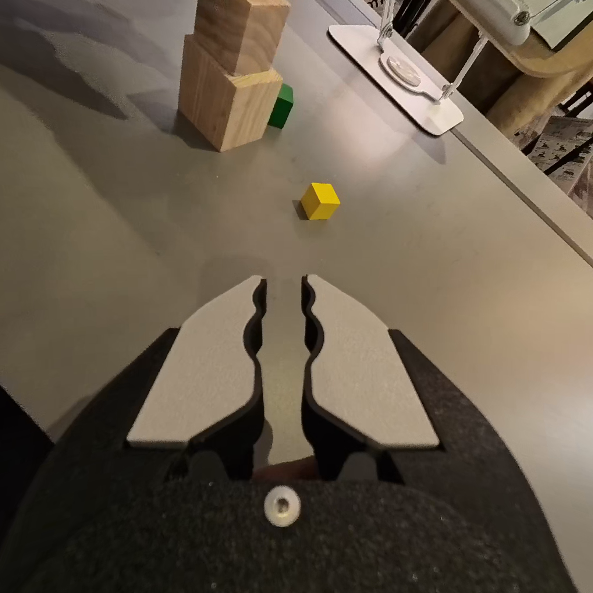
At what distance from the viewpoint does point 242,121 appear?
225 mm

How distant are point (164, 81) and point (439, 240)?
29.1 centimetres

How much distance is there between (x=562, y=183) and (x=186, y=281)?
252.3 cm

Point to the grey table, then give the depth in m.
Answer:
(47, 215), 0.155 m

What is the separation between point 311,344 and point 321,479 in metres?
0.094

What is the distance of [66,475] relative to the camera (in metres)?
0.054

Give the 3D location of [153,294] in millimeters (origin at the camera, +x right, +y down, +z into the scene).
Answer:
(-79, -1, 161)

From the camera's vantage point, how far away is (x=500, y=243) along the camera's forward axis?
0.369 metres

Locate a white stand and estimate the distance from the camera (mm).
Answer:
(396, 74), 451 mm

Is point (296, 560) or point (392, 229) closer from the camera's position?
point (296, 560)

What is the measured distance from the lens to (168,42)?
267 mm

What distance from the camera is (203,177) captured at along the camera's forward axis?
0.215 meters

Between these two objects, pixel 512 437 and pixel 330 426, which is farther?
pixel 512 437

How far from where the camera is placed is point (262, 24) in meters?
0.182

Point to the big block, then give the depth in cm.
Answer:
(228, 108), 20.6 cm

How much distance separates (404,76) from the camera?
1.483ft

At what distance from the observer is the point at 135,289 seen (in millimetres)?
158

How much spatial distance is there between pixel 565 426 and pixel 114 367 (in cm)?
35.2

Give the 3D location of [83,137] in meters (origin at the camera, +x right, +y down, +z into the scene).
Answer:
(-0.137, -0.101, 0.186)

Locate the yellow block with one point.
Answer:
(320, 201)

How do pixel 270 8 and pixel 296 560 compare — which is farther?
pixel 270 8
